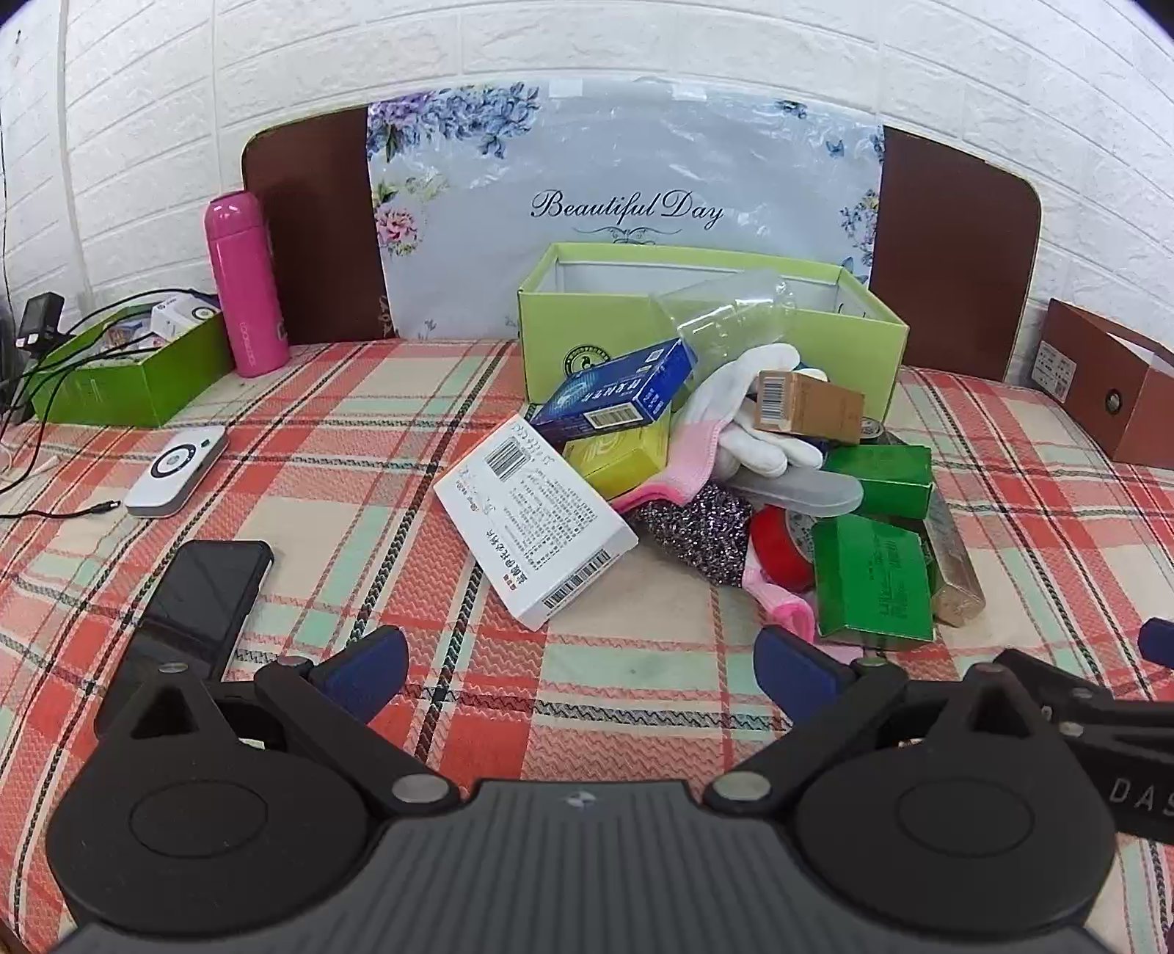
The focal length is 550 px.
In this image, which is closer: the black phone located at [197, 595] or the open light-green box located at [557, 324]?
The black phone.

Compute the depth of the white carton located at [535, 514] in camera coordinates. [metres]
0.264 m.

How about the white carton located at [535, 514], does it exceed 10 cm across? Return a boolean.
False

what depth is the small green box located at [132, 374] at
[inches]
14.7 in.

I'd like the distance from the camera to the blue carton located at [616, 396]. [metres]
0.287 m.

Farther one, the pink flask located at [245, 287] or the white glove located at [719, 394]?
The pink flask.

